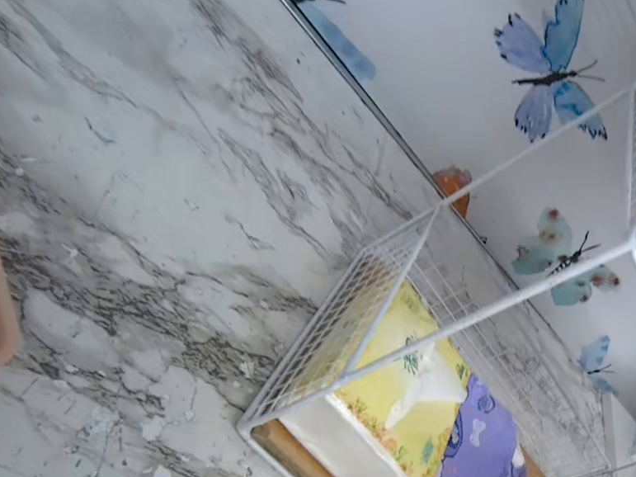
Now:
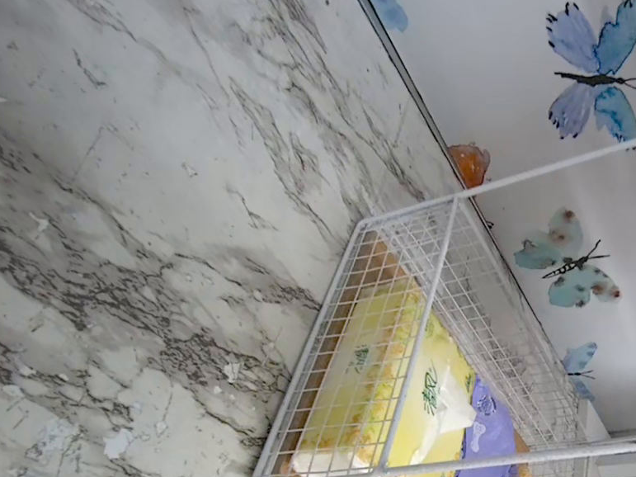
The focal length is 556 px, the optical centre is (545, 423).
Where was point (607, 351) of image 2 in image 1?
[620, 342]
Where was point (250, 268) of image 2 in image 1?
[254, 282]
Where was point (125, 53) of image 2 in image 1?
[127, 116]
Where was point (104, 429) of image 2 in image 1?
[140, 416]
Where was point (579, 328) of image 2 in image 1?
[588, 323]
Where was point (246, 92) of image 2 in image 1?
[233, 139]
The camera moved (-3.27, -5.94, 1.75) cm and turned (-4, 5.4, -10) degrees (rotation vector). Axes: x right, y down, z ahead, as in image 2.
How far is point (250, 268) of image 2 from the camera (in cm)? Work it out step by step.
Match in image 1: (254, 282)
Lens distortion: small, but non-square pixels can throw off triangulation
Depth: about 30.4 cm
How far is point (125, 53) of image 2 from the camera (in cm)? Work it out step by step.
Match in image 1: (127, 116)
Lens distortion: small, but non-square pixels can throw off triangulation
Depth: about 25.1 cm
